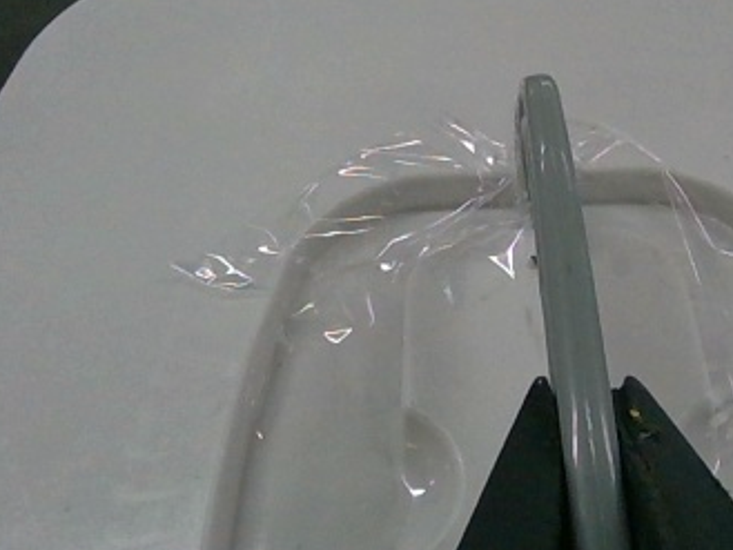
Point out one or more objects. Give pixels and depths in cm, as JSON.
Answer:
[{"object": "white lid", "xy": [223, 330], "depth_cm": 14.8}]

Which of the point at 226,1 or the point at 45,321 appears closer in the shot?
the point at 45,321

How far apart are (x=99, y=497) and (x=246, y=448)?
20 mm

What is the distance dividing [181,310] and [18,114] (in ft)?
0.221

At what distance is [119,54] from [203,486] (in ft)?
0.359

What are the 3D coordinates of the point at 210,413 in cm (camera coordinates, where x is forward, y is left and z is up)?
(13.7, 2.2, -2.0)

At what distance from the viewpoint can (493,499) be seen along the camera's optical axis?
0.262ft

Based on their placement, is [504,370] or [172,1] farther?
[172,1]

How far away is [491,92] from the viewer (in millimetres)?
179

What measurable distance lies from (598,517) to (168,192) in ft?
0.374

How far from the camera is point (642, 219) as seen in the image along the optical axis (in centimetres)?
15.5

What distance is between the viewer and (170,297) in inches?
6.06

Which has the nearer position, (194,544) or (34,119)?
(194,544)

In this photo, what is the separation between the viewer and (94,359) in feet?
0.480

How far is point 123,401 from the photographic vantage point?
14.0 cm

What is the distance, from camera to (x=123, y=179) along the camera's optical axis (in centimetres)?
17.4

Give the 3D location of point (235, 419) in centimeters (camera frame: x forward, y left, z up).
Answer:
(13.6, 1.9, -2.1)

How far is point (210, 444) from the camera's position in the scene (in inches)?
5.24
